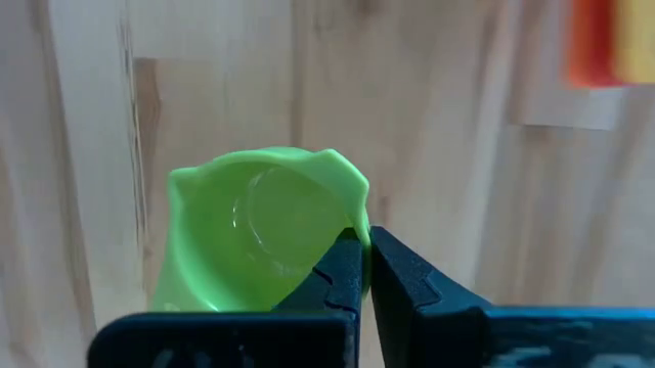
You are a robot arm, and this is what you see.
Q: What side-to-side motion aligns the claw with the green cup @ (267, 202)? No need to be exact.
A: 4 cm to the left.
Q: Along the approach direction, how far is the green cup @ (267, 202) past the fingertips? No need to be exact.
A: 2 cm.
